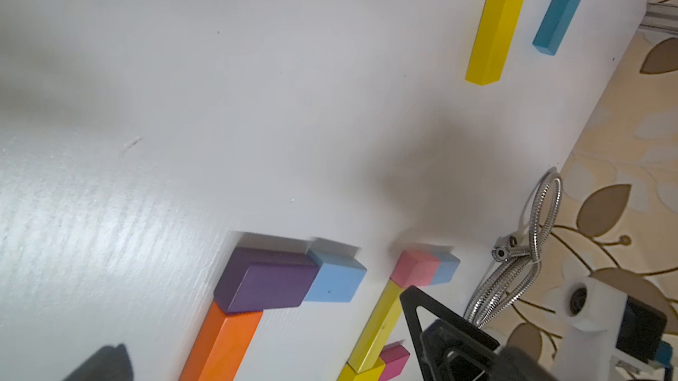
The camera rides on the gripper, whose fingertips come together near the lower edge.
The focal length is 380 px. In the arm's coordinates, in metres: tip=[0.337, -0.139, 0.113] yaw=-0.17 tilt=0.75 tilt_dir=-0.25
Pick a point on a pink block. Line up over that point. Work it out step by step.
Pink block: at (415, 267)
Going straight down, the gripper lands at: (154, 193)
Gap right in the image ≈ 0.198 m
Gap up in the image ≈ -0.165 m
Image right, in the arm's axes = (cos(yaw), sin(yaw)) = (cos(-0.17), sin(-0.17)) = (0.986, -0.169)
Image up, in the arm's axes = (-sin(yaw), cos(yaw)) = (0.169, 0.986)
Move = gap right × image right + gap up × image up = 0.198 × (0.986, -0.169) + (-0.165) × (0.169, 0.986) = (0.167, -0.196) m
Goal = tip + move = (0.337, -0.139) + (0.167, -0.196) = (0.504, -0.335) m
Length of the move = √(0.167² + (-0.196)²) = 0.257 m
Lined up already (within 0.02 m)? 0.257 ≥ 0.02, so no
